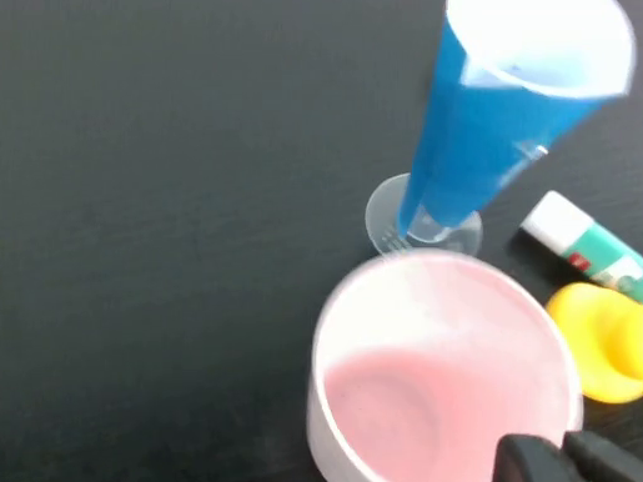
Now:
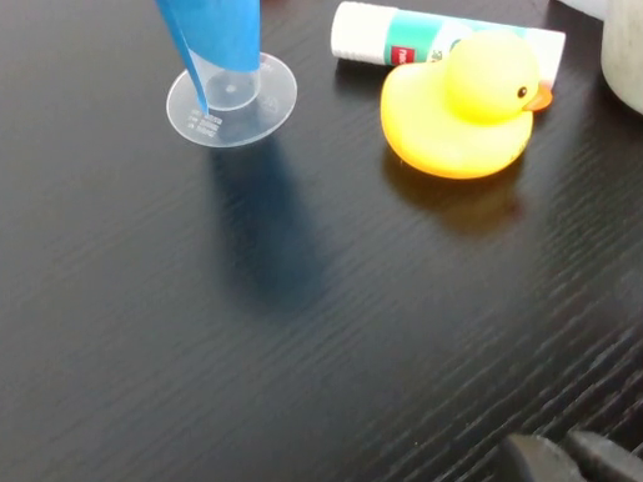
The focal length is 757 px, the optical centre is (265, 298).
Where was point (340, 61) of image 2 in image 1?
[521, 231]
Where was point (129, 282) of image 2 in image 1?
[297, 369]
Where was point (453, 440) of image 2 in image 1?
out of view
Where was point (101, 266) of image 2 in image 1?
[279, 344]
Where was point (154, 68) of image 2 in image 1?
[368, 159]
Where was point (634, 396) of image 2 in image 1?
out of view
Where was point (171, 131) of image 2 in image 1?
[366, 234]
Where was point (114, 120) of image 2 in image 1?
[322, 200]
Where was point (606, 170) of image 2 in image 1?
out of view
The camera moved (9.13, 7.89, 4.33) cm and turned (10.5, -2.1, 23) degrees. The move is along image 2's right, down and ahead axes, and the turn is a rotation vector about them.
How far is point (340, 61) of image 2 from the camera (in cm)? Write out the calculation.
In image 1: (521, 231)
Lens distortion: small
Without the rotation = (521, 231) rotated by (-10.5, 2.1, -23) degrees = (529, 266)
Shift in y = 266 − 61 = 205 px
Pixels from centre = 266 − 298 = -32 px
Depth = (focal length × move down − pixels from centre × move ahead) / shift = (757 × 7.89 − (-32) × 4.33) / 205 = (5972.73 − (-138.56)) / 205 = 6111.29 / 205 = 29.8 cm
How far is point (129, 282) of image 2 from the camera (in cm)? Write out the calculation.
In image 1: (297, 369)
Lens distortion: small
Without the rotation = (297, 369) rotated by (-10.5, 2.1, -23) degrees = (380, 485)
Shift in x = 380 − 129 = 251 px
Pixels from centre = 380 − 265 = 115 px
Depth = (focal length × move right − pixels from centre × move ahead) / shift = (757 × 9.13 − 115 × 4.33) / 251 = (6911.41 − 497.95) / 251 = 6413.46 / 251 = 25.6 cm
